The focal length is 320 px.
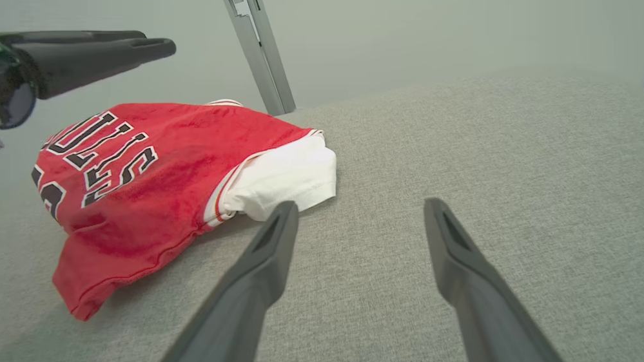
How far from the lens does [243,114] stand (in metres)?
0.343

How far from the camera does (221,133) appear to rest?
32.1 centimetres

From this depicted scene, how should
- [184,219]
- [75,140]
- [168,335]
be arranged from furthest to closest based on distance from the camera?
[75,140] → [184,219] → [168,335]

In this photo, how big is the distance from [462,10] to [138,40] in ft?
2.268

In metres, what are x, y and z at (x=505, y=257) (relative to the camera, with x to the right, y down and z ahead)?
(0.115, 0.049, 0.190)

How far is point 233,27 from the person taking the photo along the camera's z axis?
2.281 feet

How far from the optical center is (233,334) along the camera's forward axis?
65 mm

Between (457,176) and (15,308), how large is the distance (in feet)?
1.224

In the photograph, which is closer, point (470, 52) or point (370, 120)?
point (370, 120)

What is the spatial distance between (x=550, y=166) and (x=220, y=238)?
0.272 m

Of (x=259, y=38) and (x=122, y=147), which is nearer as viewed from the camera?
(x=122, y=147)

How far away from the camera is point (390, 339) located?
0.563 ft

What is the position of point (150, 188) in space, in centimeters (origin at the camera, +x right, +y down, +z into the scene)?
(-13.6, 0.6, 26.5)

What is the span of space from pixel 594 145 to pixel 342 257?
0.235 m

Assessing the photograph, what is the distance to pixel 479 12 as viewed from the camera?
2.211 ft

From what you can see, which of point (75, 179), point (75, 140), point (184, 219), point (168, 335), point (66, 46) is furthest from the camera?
point (75, 140)

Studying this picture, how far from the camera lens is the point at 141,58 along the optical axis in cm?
20.5

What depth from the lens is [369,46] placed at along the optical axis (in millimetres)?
721

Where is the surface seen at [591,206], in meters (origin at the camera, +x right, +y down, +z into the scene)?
(0.187, 0.018, 0.202)

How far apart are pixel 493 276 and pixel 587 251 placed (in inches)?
6.40

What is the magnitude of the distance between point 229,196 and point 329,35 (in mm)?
578

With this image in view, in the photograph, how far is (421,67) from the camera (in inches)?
29.34
